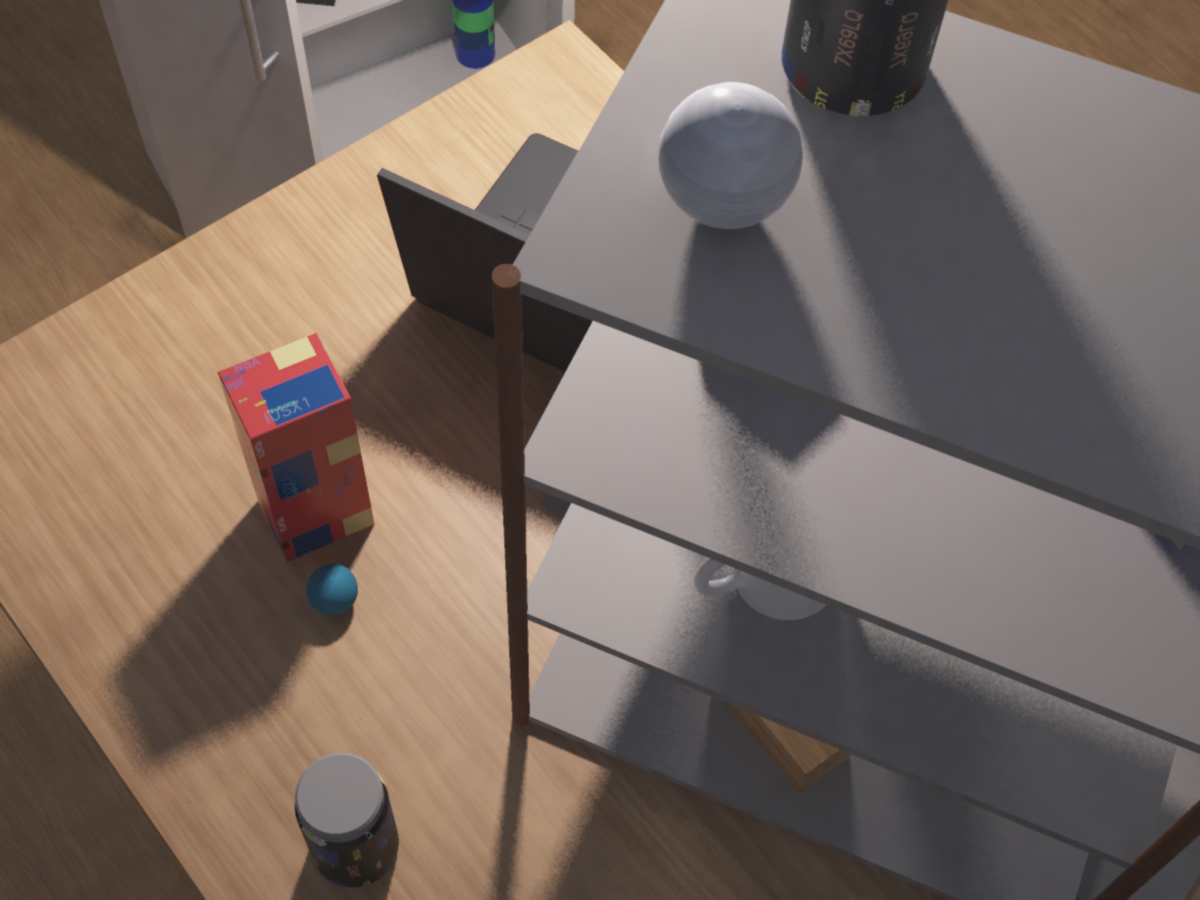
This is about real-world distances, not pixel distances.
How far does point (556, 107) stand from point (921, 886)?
78.4cm

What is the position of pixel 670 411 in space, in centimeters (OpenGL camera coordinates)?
(4.0, 2.2, -96.1)

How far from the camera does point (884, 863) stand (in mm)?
1210

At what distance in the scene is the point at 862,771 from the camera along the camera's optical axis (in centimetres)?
124.5

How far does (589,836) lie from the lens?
1227mm

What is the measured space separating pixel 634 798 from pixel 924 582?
40.8 cm

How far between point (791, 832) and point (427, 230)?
53.7 centimetres

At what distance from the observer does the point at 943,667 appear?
1088 mm

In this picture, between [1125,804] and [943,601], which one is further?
[1125,804]

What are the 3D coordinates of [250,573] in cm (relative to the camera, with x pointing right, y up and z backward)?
(-27.7, -9.8, -132.5)

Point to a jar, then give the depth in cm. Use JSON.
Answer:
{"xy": [346, 820], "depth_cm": 110.6}

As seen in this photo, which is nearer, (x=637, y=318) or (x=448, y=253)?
(x=637, y=318)

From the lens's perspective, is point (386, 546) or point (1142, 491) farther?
point (386, 546)

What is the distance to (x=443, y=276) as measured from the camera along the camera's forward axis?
1377 mm

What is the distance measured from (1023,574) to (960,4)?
191.1cm

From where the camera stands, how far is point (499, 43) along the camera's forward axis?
255.4 centimetres

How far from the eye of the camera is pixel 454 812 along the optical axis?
1.233 m

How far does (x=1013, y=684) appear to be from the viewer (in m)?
1.083

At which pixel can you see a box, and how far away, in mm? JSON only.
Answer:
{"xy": [299, 445], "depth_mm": 1199}
